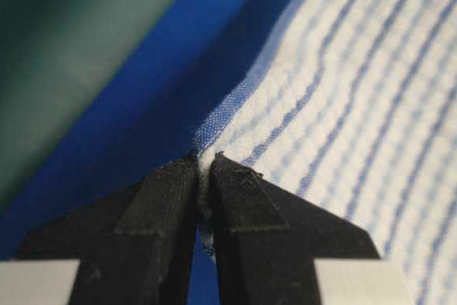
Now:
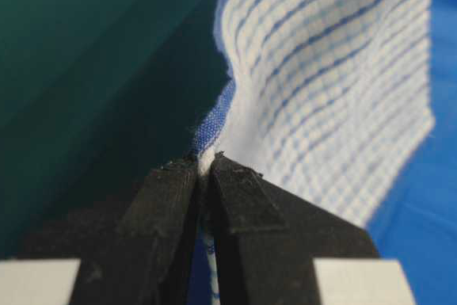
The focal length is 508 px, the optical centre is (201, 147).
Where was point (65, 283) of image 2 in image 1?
on the gripper
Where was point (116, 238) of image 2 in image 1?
on the gripper
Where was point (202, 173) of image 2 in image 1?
moved
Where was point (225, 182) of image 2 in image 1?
on the gripper
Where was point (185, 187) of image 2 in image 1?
on the gripper
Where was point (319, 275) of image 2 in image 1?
on the gripper
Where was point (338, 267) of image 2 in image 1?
on the gripper
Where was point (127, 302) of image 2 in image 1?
on the gripper
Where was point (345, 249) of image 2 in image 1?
on the gripper
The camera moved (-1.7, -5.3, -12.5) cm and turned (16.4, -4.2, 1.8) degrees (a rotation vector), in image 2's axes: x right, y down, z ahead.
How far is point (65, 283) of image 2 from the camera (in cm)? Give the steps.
Same point in image 1: it moves with the camera, so can't triangulate
Estimated depth ≈ 7.9 cm
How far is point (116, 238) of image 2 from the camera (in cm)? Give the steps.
Same point in image 1: it moves with the camera, so can't triangulate
Estimated depth ≈ 9.3 cm
